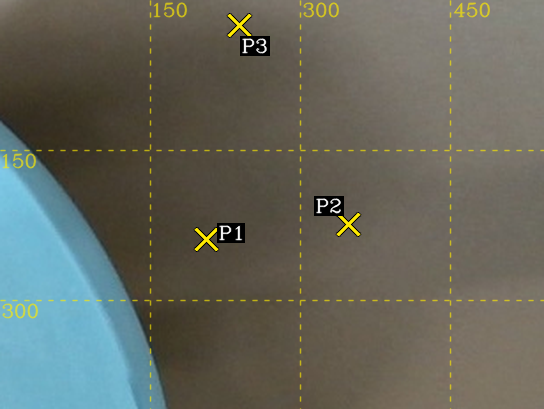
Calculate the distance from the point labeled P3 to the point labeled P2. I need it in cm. Approx. 7.9 centimeters.
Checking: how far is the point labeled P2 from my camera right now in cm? Approx. 24.8 centimeters.
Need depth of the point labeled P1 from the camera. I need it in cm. Approx. 25.2 centimeters.
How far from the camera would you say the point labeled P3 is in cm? Approx. 22.8 centimeters.
